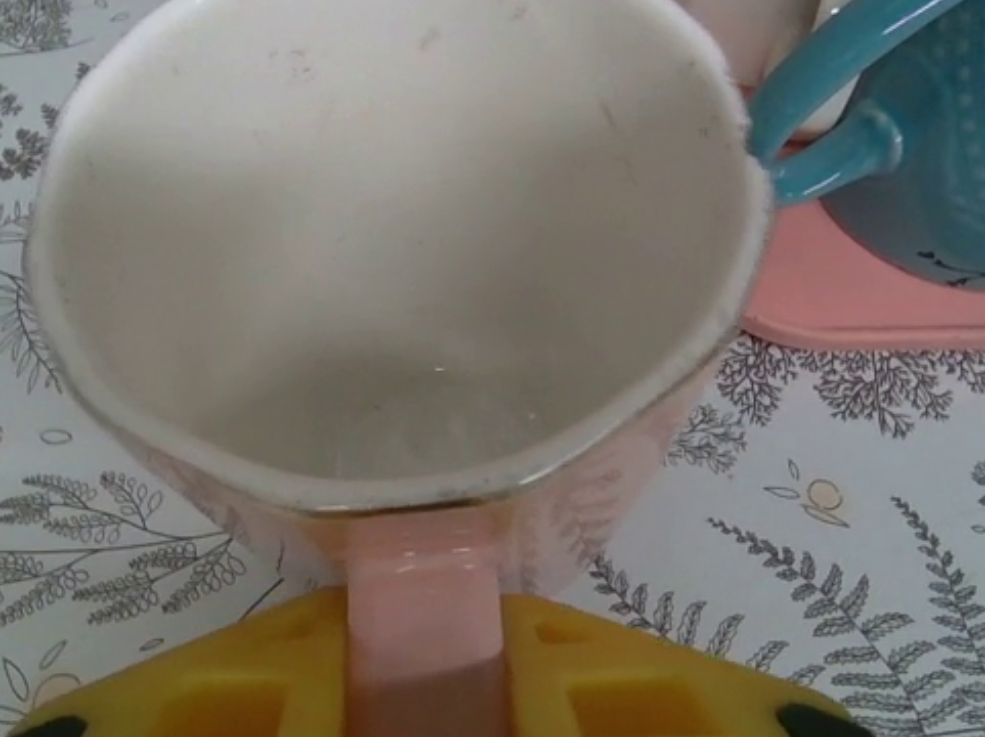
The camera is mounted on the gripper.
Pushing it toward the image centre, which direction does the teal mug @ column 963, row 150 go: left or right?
left
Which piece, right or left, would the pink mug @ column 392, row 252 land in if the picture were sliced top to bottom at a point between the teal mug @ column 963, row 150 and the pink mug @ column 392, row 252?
left
